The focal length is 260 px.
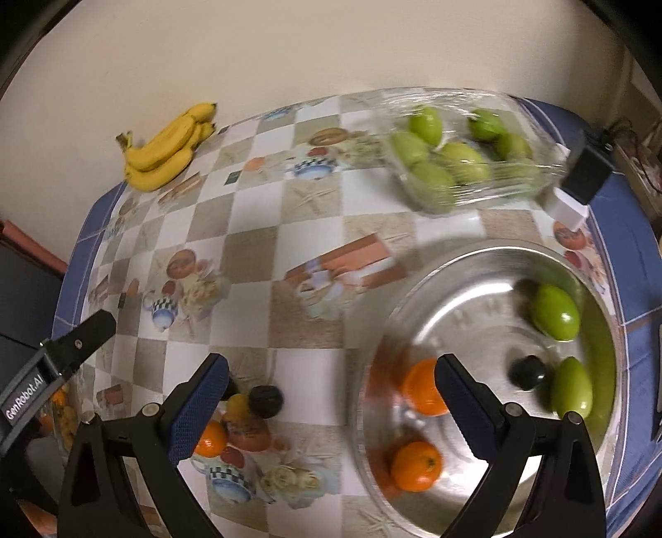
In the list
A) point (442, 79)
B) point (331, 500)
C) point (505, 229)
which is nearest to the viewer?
point (331, 500)

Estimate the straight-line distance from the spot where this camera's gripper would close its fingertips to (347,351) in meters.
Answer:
0.068

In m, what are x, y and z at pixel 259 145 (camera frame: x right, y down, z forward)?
(-0.102, -0.202, 0.319)

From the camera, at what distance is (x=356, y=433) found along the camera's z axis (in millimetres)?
141

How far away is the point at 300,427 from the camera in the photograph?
0.180 meters

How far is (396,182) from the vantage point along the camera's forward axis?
0.239 metres

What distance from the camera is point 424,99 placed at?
207 millimetres

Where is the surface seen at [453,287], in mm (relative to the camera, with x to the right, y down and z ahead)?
(94, 2, 177)

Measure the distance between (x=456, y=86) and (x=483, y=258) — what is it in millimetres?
334

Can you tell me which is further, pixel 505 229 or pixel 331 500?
pixel 505 229

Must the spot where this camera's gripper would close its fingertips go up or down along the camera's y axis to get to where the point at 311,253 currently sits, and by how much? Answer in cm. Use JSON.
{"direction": "up", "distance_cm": 6.5}

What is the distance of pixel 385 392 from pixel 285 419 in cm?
8.6

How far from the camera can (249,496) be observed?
0.161 metres

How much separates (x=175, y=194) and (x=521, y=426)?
45.7cm

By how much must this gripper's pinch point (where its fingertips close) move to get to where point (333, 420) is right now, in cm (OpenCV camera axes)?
(0.2, 6.9, 4.8)

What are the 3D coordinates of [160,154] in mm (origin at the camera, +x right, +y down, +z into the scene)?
(-285, -218, 315)

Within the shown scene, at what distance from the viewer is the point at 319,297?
0.215 meters

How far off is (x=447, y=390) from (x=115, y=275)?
18.29 inches

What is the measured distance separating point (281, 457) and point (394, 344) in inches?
5.24

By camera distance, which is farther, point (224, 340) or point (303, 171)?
point (303, 171)

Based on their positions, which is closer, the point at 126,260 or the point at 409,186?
the point at 409,186

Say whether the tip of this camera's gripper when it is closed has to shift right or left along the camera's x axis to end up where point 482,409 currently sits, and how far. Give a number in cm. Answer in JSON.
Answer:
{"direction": "right", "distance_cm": 4.9}

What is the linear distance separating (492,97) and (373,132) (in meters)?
0.168

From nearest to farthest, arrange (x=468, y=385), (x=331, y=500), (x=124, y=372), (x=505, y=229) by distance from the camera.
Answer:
1. (x=468, y=385)
2. (x=331, y=500)
3. (x=505, y=229)
4. (x=124, y=372)

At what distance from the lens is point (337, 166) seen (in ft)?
0.864

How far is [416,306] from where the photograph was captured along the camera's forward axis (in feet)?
0.565

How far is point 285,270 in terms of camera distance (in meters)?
0.232
